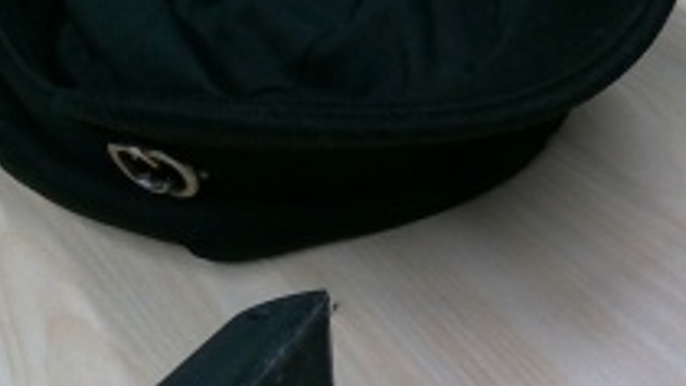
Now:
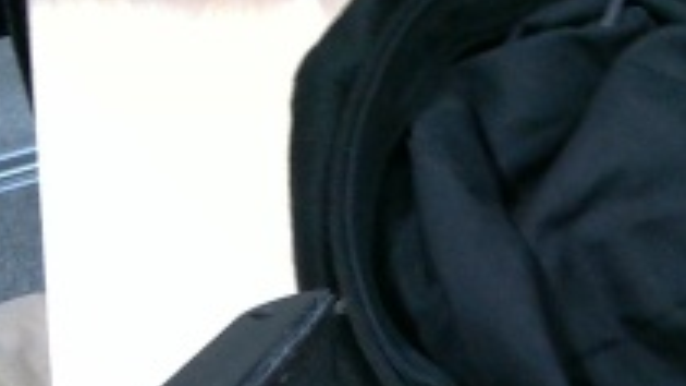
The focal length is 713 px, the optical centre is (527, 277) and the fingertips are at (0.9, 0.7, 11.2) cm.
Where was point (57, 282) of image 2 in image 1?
out of view
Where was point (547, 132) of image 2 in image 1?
out of view
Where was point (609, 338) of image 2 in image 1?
[275, 85]
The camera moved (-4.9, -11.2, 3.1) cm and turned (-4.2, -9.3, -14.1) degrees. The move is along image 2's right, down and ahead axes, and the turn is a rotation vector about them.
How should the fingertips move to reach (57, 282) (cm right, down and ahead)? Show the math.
In image 1: out of view, so can't triangulate
Depth ≈ 24.0 cm
Right of the camera ≈ -16.0 cm
Down from the camera ≈ 0.2 cm
Offset = (right, down, depth) - fingertips = (-16.0, 0.2, 24.0) - (0.9, 0.7, 11.2) = (-16.9, -0.5, 12.8) cm
Would closing now pinch that exact spot? no
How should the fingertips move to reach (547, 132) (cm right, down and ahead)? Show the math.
In image 1: out of view, so can't triangulate
Depth ≈ 22.6 cm
Right of the camera = (x - centre x) * depth / focal length = (547 - 527) * 22.6 / 713 = 0.6 cm
Down from the camera = (y - centre y) * depth / focal length = (132 - 277) * 22.6 / 713 = -4.6 cm
Offset = (right, down, depth) - fingertips = (0.6, -4.6, 22.6) - (0.9, 0.7, 11.2) = (-0.3, -5.3, 11.4) cm
Would closing now pinch that exact spot? no
